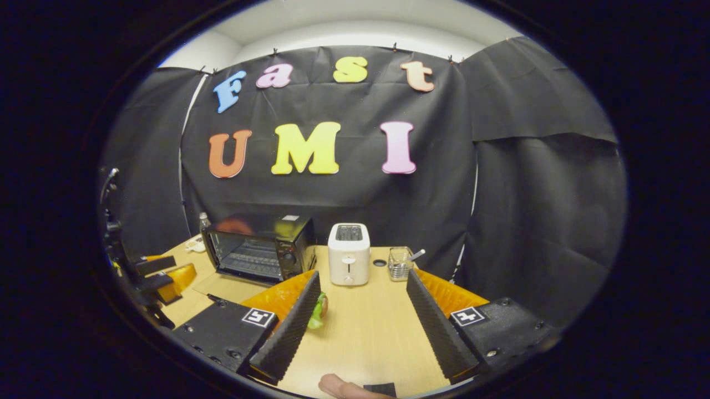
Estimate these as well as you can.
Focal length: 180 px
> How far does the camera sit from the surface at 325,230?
36.0 inches
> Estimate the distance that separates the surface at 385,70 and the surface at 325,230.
43.2 inches
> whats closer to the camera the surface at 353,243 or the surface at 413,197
the surface at 353,243
